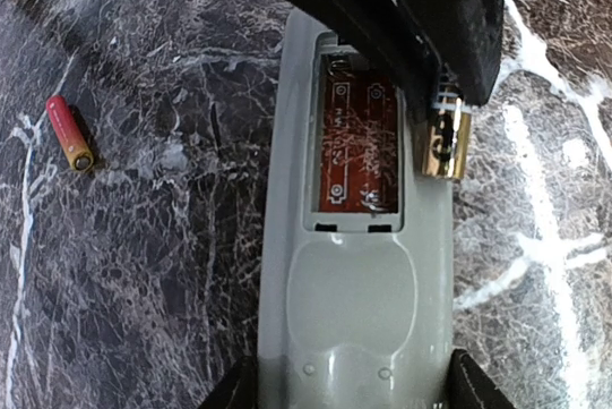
[request] If the camera faces along -z, as in OpenGL, which would have the smaller z coordinate, the remote control or the loose red battery @ <70, 131>?
[reply] The loose red battery
[request] Suppose a coordinate system puts the remote control at a lower x than the loose red battery @ <70, 131>. Toward which image side, right or left, does x increase?
[reply] Left
[request] If someone denied that the remote control is nearer the camera than the loose red battery @ <70, 131>, would they be wrong or right?
[reply] Wrong
[request] If a scanner bar swept this photo starting at its right side, which would it pass over sooner, the remote control or the loose red battery @ <70, 131>?
[reply] The remote control
[request] Zoomed in at the top of this image and scrolling down, which of the loose red battery @ <70, 131> or the remote control comes into view first?
[reply] The loose red battery
